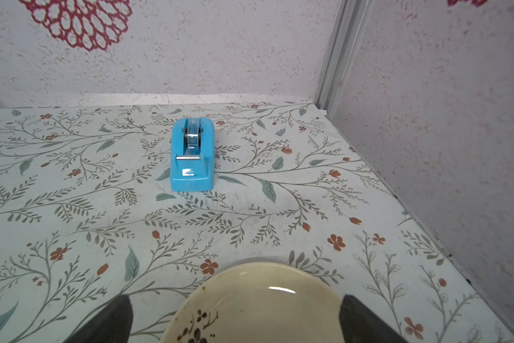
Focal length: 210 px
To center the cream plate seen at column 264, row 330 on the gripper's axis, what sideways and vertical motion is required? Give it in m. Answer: 0.020 m right, 0.072 m down.
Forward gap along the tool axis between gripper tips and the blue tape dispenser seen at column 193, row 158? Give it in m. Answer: 0.162 m.
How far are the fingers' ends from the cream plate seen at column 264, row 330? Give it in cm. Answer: 8.3 cm.
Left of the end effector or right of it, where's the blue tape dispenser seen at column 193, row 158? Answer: Left.
